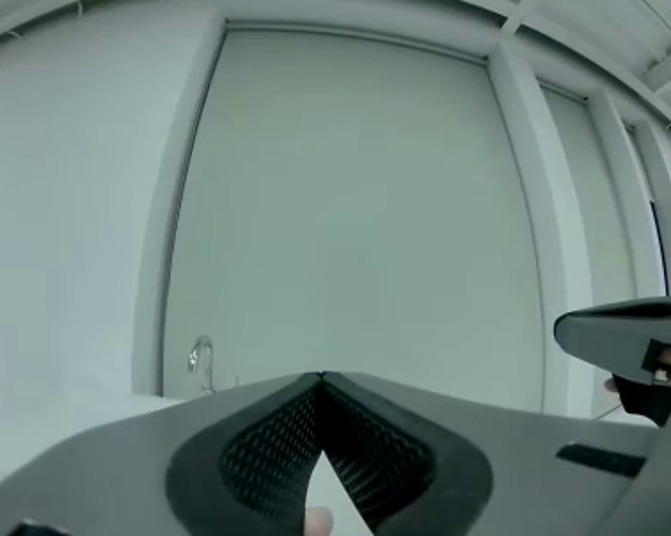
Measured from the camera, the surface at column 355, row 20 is 1.022 metres away.
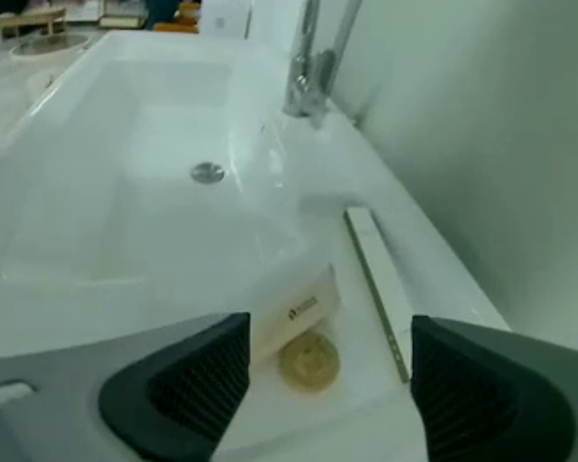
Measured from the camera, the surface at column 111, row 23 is 2.711 metres away.
